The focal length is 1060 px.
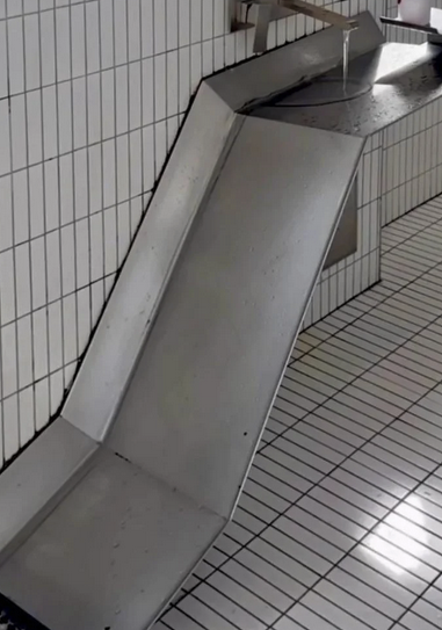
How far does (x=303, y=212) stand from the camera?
186 centimetres

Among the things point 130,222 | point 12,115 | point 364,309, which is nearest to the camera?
point 12,115

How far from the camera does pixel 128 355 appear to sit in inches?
74.2

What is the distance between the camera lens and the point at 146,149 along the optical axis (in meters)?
1.91

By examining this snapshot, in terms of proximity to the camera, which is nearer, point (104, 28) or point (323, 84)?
point (104, 28)

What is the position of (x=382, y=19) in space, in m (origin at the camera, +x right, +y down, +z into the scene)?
(0.35, -0.64, 2.30)

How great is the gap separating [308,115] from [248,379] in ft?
1.74

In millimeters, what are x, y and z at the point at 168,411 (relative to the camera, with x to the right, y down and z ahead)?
(-90, 167, 1832)

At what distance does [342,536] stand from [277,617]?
25 centimetres

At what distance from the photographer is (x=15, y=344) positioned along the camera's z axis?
5.84 feet

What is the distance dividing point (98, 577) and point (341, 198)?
756 mm

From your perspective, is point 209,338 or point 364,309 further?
point 364,309

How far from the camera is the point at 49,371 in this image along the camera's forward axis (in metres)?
1.87

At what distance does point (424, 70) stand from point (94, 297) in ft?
2.77

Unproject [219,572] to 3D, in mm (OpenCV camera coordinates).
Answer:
(-2, 444, 1820)

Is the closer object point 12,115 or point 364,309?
point 12,115

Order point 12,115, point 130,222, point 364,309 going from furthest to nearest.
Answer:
point 364,309, point 130,222, point 12,115

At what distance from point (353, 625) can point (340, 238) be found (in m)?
1.12

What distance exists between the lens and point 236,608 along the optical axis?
1742 millimetres

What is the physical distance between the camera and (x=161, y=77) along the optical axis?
1891mm

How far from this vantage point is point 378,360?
2487 millimetres

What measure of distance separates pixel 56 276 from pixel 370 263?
3.88ft

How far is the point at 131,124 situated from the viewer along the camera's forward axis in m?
1.86
